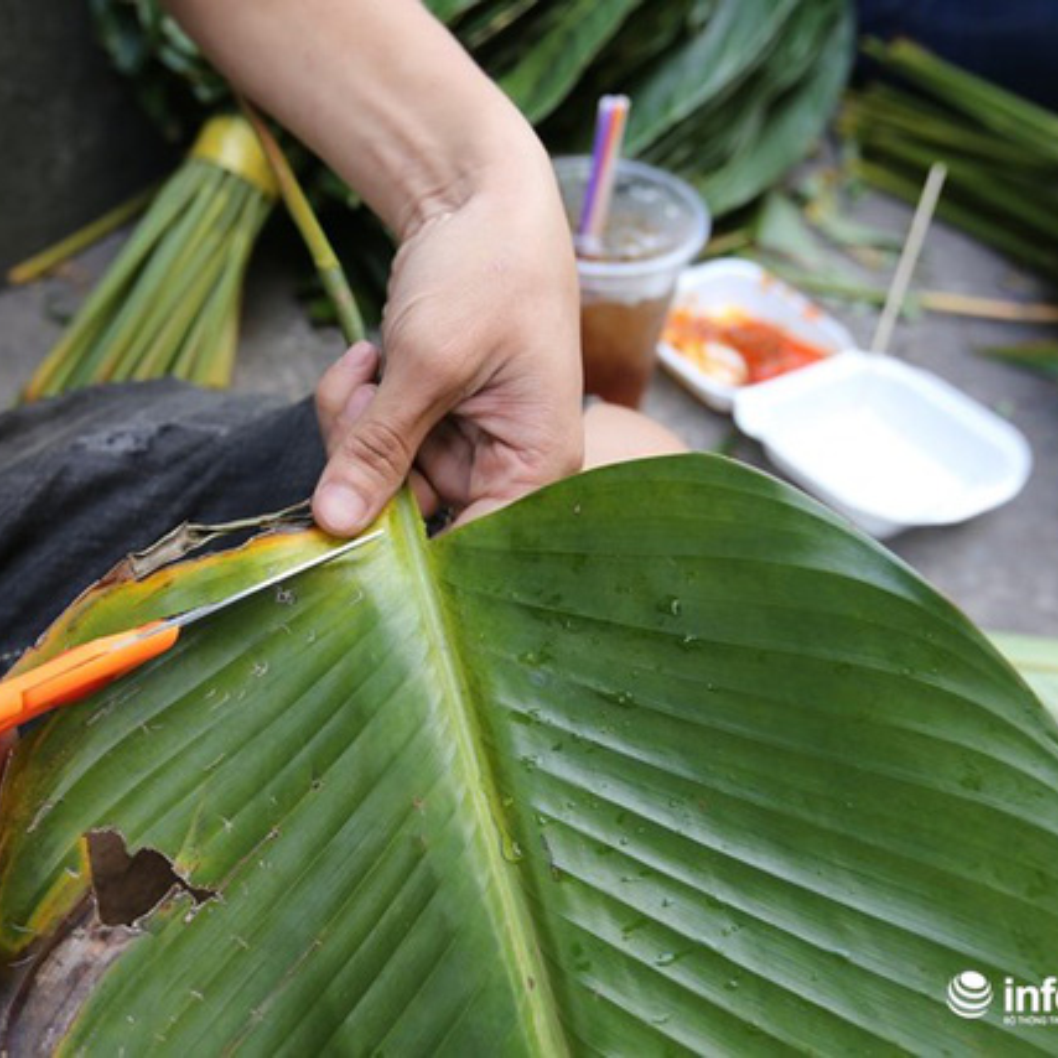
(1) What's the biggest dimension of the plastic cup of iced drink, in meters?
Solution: approx. 0.105 m
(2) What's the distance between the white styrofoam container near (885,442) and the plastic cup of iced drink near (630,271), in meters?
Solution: approx. 0.173 m
